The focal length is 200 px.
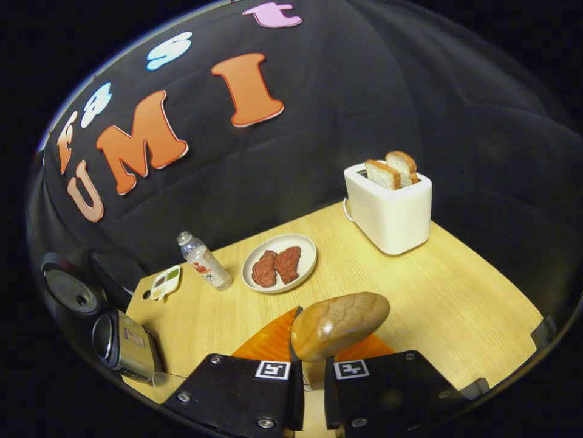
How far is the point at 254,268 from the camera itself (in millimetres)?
490

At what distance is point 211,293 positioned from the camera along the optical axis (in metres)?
0.477

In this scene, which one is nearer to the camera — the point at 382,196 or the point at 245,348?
the point at 245,348

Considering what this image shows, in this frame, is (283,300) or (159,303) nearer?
(283,300)

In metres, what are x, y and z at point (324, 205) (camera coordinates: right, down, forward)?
(0.120, -0.054, 0.699)

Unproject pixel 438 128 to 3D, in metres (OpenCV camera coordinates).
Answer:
(0.488, -0.361, 0.449)

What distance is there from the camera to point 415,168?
30.6 cm

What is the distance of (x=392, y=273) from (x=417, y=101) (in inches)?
25.99

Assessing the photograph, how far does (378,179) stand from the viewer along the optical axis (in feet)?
1.170

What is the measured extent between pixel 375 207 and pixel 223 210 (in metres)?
0.494

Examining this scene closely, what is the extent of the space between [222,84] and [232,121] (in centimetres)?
15.1

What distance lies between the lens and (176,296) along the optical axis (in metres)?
0.511

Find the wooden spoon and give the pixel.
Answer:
[340,324]

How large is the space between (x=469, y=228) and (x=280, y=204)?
0.712 metres

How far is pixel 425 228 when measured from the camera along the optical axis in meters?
0.334

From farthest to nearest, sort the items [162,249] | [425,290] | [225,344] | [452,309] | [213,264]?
[162,249]
[213,264]
[225,344]
[425,290]
[452,309]

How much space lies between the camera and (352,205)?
0.490 m

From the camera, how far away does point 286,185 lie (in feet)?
2.087
